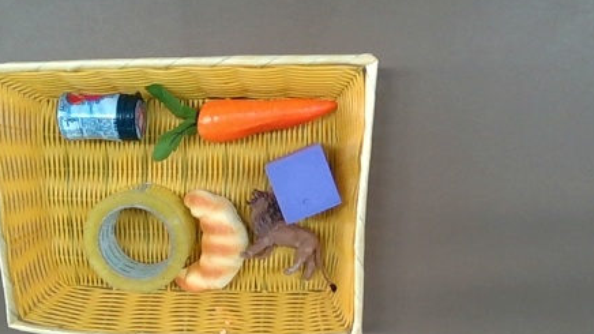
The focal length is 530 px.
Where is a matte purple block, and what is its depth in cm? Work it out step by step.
Pixel: (301, 179)
Opposite edges: (292, 154), (315, 215)
Size in pixels = √((315 - 292)² + (215 - 154)²) = 65 px
True size ≈ 6.4 cm
Distance = focal length × true size / size in pixels = 530 × 6.4 / 65 = 52.2 cm
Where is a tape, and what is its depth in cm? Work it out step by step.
Pixel: (130, 274)
Opposite edges: (85, 237), (194, 237)
Size in pixels = 194 - 85 = 109 px
True size ≈ 11.6 cm
Distance = focal length × true size / size in pixels = 530 × 11.6 / 109 = 56.4 cm
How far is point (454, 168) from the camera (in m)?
0.560
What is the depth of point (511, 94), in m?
0.539
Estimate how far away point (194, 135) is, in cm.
57.3
